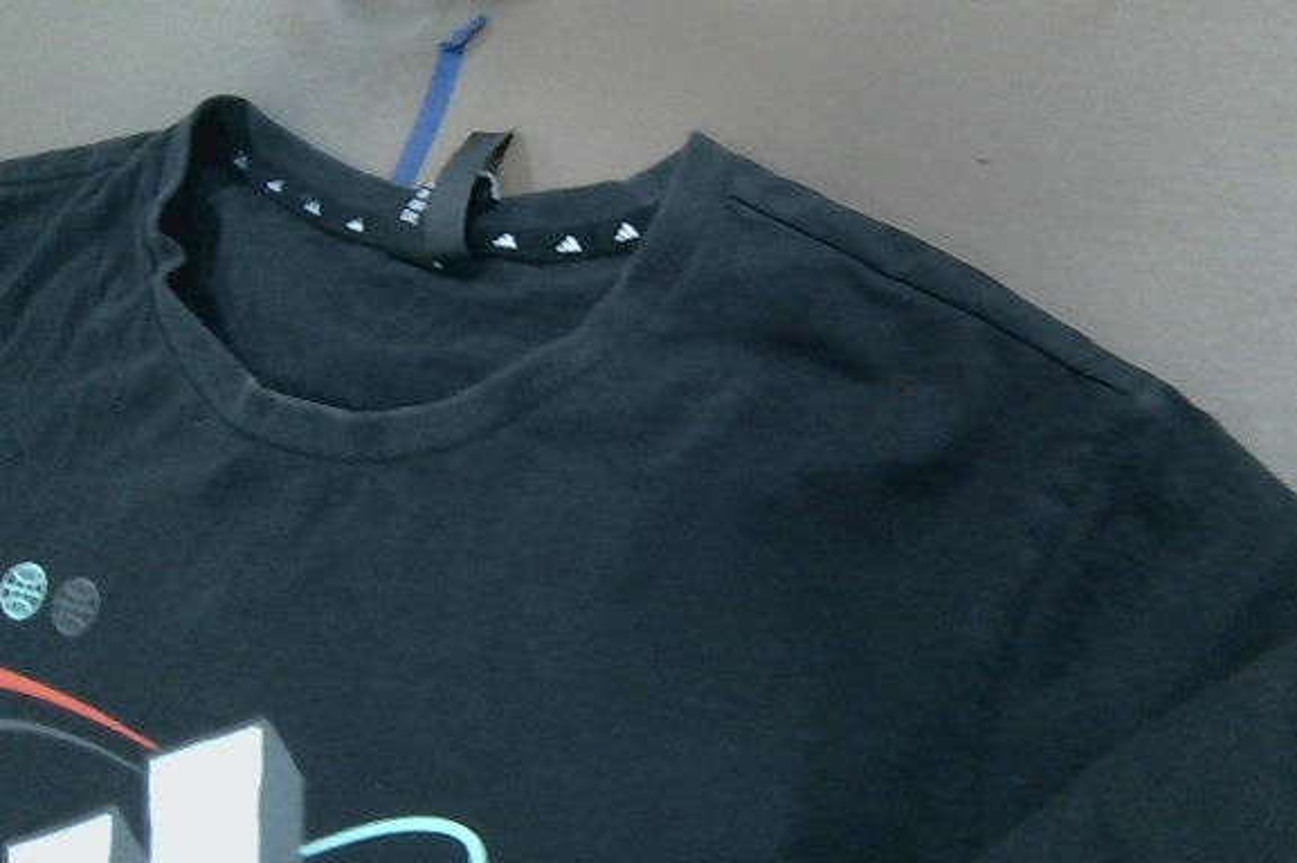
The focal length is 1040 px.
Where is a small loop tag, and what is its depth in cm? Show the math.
Position in the image: (466, 183)
Endpoints: (436, 181), (493, 202)
Size in the image = √((493 - 436)² + (202 - 181)²) = 61 px
Actual size ≈ 1.9 cm
Distance = focal length · actual size / size in the image = 1040 · 1.9 / 61 = 32.4 cm
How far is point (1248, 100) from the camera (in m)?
0.283
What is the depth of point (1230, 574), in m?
0.241
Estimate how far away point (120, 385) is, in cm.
34.5
